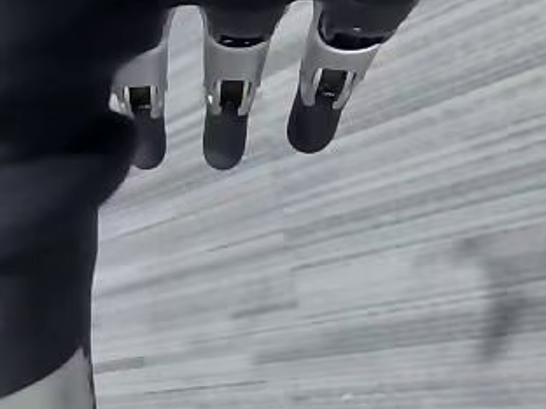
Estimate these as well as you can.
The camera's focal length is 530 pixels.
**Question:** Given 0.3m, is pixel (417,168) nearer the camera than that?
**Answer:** no

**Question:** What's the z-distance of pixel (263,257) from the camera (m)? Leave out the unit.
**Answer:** 0.706

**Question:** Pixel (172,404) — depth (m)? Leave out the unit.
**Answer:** 0.727

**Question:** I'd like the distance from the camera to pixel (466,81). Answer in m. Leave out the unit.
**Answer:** 0.639

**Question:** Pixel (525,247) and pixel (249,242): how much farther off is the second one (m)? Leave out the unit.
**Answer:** 0.136

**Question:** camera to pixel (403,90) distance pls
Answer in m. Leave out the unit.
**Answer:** 0.667

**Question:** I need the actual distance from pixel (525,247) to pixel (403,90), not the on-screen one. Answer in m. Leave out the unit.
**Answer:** 0.217

